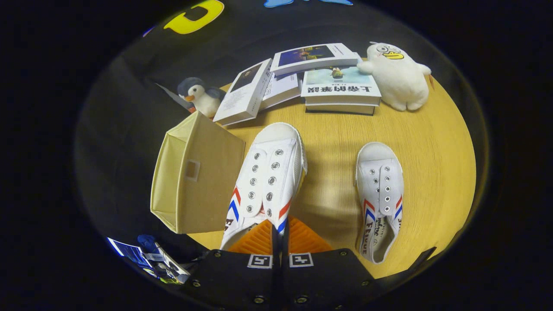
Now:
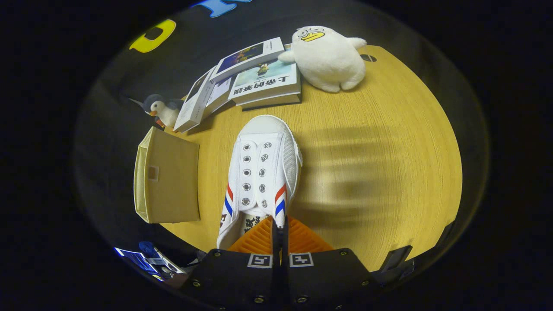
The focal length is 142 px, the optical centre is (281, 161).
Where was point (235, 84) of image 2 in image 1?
[306, 81]
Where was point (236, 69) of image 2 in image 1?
[303, 67]
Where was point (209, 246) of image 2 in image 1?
hidden
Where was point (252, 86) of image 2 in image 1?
[331, 88]
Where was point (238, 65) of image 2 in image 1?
[305, 63]
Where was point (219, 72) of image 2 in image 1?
[282, 66]
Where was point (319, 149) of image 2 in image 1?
hidden
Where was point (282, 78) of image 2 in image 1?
[365, 88]
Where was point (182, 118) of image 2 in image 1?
[230, 108]
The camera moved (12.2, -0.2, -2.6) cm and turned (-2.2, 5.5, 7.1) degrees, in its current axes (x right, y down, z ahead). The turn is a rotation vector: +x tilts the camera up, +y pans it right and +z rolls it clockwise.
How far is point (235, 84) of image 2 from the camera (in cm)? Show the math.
Same point in image 1: (306, 81)
Lens distortion: too large to triangulate
Depth by eye ≈ 30.2 cm
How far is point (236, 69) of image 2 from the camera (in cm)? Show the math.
Same point in image 1: (303, 67)
Lens distortion: too large to triangulate
Depth by eye ≈ 30.4 cm
